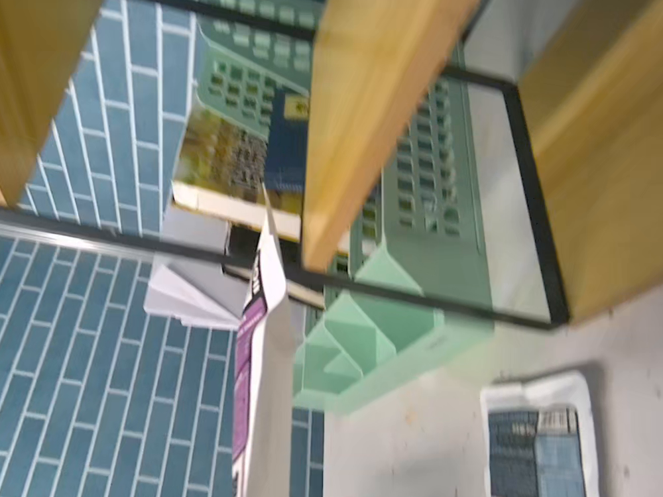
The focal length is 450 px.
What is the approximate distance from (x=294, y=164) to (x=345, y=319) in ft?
0.550

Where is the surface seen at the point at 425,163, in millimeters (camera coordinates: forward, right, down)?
(451, 80, -71)

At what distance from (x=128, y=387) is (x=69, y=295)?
210 mm

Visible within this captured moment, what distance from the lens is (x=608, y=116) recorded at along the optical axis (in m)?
0.317

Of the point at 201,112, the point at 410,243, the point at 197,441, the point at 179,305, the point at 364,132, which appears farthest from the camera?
the point at 197,441

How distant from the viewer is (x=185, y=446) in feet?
2.306

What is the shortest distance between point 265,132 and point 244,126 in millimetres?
25

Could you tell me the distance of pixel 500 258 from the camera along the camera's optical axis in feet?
1.295

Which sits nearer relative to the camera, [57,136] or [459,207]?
[459,207]

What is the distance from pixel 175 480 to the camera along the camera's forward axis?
0.671 metres

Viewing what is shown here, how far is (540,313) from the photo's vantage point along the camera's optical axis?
341 millimetres

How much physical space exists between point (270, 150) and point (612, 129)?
11.38 inches

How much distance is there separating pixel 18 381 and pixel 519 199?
0.759 m

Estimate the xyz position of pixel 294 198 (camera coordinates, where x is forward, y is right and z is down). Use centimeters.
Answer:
(48.7, -4.2, -4.8)

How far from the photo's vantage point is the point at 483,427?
36.4 centimetres

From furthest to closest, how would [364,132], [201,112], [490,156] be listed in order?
[201,112] → [490,156] → [364,132]

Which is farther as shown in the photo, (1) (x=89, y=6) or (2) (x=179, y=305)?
(2) (x=179, y=305)

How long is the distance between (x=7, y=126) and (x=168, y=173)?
0.538 m

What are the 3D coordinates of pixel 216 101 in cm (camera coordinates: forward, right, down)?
(51.8, -13.6, -15.8)

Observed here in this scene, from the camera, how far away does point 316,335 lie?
56.2 centimetres

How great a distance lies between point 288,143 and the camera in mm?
497

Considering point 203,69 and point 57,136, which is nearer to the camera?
point 203,69

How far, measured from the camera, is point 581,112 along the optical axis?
0.339 metres
